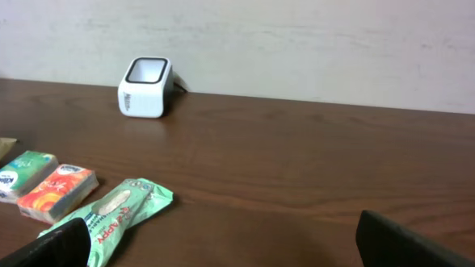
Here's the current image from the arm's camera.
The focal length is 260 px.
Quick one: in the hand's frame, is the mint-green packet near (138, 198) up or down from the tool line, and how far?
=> down 4.1 in
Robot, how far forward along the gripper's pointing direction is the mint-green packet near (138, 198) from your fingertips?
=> 6.6 in
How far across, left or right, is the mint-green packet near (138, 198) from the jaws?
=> left 3.5 in
